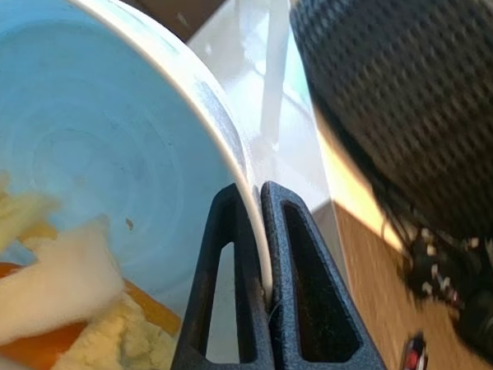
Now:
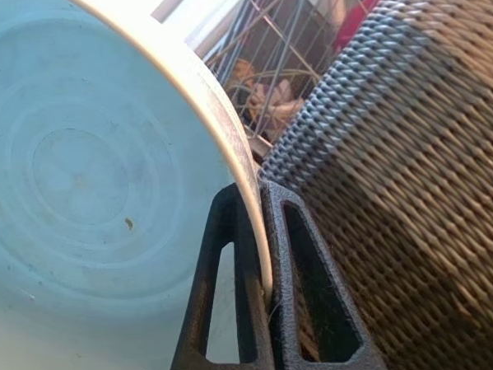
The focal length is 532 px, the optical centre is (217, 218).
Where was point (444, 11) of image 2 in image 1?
out of view
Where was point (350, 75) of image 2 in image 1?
out of view
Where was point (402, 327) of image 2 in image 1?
[476, 131]
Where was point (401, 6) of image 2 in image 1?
out of view
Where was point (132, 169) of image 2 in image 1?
moved
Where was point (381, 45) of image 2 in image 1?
out of view
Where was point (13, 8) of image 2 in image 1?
moved
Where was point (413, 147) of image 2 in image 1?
out of view
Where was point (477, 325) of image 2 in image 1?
out of view
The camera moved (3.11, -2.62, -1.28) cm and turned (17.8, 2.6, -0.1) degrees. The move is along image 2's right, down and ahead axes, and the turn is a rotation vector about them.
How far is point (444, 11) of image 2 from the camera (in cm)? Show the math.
In image 1: out of view, so can't triangulate
Depth by eye ≈ 43.0 cm
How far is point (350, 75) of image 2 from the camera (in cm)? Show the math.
In image 1: out of view, so can't triangulate
Depth by eye ≈ 48.4 cm
